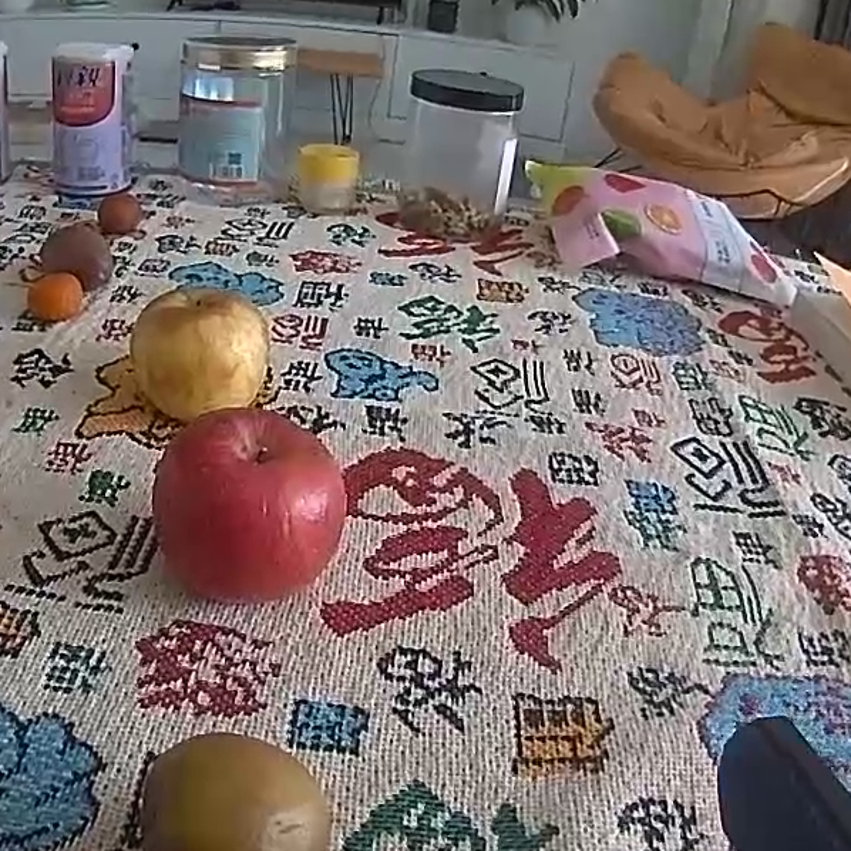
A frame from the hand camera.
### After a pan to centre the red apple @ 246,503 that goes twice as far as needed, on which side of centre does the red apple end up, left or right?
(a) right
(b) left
a

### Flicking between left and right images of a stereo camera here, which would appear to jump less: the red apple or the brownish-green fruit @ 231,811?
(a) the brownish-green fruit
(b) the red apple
b

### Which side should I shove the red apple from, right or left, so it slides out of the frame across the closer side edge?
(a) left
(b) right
b

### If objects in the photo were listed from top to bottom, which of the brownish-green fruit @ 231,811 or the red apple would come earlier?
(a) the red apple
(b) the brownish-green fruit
a

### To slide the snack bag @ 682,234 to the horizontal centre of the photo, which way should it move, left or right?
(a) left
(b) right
a

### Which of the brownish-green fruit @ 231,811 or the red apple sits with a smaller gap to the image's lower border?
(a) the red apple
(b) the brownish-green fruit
b

